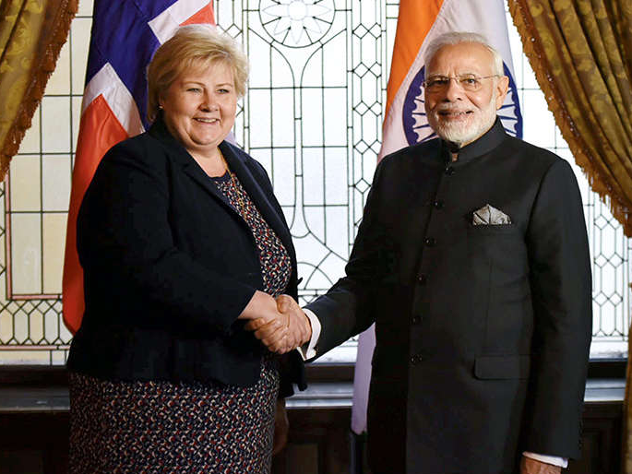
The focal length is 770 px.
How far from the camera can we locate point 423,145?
6.68 feet

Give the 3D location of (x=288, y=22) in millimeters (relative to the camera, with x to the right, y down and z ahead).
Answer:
(-107, -825, 2967)

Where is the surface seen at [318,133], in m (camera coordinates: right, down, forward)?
(0.01, -0.40, 2.97)

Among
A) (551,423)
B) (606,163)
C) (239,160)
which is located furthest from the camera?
(606,163)

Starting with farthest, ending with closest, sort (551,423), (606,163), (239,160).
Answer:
(606,163) → (239,160) → (551,423)

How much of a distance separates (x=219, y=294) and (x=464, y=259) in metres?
0.57

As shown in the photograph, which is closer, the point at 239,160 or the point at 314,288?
the point at 239,160

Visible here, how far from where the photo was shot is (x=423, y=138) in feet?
8.48

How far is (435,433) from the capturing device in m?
1.78

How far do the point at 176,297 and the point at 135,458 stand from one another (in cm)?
40

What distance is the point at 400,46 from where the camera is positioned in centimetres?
263

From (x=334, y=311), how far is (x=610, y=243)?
1496 millimetres

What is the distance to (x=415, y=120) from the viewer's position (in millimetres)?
2584

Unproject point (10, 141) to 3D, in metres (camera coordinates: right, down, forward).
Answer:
(-1.03, -0.32, 2.58)

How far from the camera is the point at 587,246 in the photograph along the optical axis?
1.80m

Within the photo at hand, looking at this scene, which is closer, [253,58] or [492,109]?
[492,109]

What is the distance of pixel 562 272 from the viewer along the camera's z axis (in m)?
1.73

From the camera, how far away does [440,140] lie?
1994 millimetres

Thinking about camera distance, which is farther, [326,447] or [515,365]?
[326,447]

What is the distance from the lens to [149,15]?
2621mm

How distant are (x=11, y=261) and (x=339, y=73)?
4.77 ft

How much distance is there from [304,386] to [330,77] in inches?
54.2

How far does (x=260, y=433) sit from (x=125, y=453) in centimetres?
33
